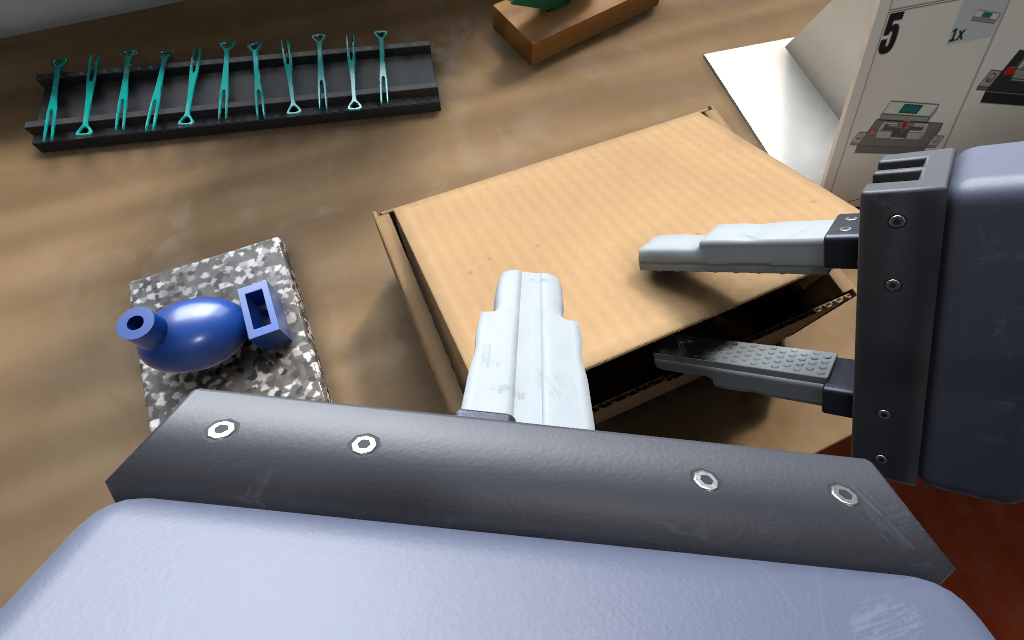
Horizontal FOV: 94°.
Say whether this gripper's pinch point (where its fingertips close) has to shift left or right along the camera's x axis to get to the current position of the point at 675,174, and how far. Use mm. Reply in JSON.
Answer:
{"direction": "right", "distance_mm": 90}

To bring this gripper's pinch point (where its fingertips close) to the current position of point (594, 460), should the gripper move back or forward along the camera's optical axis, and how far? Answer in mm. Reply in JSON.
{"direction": "back", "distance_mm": 91}

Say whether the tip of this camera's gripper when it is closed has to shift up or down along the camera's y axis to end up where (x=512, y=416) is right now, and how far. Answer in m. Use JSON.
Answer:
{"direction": "down", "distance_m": 0.026}

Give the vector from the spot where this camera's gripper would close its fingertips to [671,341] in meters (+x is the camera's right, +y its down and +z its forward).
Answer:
(0.076, 0.018, 0.081)

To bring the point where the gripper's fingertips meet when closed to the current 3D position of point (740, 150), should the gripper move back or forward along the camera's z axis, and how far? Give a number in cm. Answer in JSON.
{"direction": "forward", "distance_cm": 12.7}

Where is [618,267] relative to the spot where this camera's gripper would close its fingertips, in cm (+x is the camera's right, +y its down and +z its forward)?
(4.6, -1.8, 7.0)

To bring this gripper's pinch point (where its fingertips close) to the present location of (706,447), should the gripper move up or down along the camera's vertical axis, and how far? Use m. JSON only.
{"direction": "down", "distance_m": 0.028}

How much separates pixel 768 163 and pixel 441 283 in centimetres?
20.2

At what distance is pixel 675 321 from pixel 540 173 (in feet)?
0.441

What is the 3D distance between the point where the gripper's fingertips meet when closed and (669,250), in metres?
0.082

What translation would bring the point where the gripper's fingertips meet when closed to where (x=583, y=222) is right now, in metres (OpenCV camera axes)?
(0.033, -0.045, 0.095)

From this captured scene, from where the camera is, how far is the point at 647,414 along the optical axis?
31.8 centimetres

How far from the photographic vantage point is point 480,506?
6.3cm

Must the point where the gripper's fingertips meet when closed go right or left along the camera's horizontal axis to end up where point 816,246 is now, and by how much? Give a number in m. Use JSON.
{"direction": "right", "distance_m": 0.103}

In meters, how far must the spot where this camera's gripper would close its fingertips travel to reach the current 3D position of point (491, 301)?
0.064

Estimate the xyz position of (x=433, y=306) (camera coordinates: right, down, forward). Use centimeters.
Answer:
(-4.0, -0.7, 24.6)

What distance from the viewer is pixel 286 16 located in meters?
0.447

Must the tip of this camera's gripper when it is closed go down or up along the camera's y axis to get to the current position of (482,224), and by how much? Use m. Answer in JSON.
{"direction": "up", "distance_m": 0.045}

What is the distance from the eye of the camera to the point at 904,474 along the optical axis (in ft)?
0.579

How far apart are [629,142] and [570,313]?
0.151 meters
